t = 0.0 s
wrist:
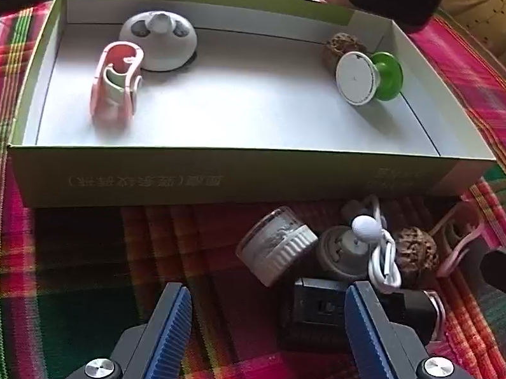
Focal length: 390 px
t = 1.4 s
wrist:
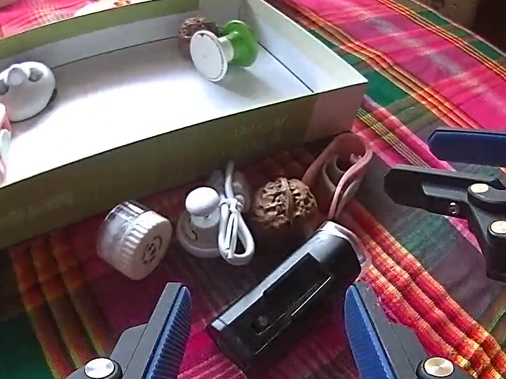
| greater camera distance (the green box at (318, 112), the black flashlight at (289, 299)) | green box |
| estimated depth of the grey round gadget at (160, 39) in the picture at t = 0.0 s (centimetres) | 20 |
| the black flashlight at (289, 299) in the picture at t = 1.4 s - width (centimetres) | 2 |
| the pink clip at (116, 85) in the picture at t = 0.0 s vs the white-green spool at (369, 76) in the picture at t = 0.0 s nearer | pink clip |
